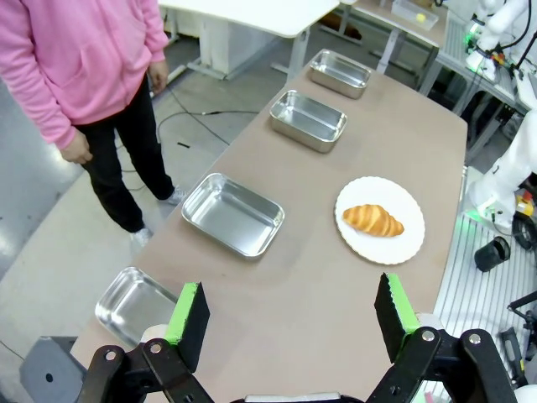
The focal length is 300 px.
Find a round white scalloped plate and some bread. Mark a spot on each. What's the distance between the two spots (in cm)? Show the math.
Round white scalloped plate: at (367, 189), depth ≈ 70.0 cm
Bread: at (370, 218), depth ≈ 62.5 cm
Difference in the image plane ≈ 7.0 cm
Depth difference = 70.0 − 62.5 = 7.5 cm
Total distance = √(difference in the image plane² + depth difference²) = √(7.0² + 7.5²) = 10.3 cm
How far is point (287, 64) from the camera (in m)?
2.360
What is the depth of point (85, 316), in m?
1.299
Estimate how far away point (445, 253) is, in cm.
64.5
